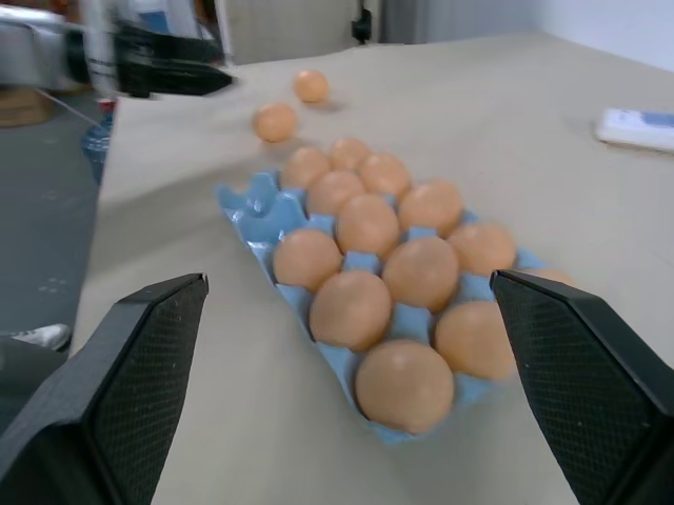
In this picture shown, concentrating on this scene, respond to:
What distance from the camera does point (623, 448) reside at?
0.198ft

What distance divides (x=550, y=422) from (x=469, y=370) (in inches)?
4.65

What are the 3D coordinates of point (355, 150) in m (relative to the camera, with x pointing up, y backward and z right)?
(0.083, -0.357, 0.024)

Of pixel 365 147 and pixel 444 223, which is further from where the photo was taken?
pixel 365 147

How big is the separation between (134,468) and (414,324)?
16.2 centimetres

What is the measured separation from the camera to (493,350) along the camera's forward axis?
0.190 m

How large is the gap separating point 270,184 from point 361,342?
0.567 feet

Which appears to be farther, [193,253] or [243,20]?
[243,20]

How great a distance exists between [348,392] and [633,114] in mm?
487

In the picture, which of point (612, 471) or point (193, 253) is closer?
point (612, 471)

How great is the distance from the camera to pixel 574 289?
81 mm

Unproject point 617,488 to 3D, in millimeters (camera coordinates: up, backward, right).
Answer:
(-36, -62, 44)

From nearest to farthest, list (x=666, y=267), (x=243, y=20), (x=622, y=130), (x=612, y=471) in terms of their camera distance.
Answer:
(x=612, y=471) → (x=666, y=267) → (x=622, y=130) → (x=243, y=20)

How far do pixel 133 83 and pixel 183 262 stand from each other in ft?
0.542

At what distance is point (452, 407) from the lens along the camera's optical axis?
18.5 cm

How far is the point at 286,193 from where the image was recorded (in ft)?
1.014

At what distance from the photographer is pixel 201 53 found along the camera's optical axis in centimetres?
38.5

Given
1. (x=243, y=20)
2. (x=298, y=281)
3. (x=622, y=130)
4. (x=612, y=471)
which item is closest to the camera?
(x=612, y=471)

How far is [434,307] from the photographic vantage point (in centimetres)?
22.3

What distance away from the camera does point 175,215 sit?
373 millimetres

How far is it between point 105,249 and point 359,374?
0.806ft

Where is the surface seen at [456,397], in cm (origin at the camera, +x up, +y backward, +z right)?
(-6.7, -18.6, 5.8)

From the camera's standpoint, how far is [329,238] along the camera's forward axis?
25.5cm
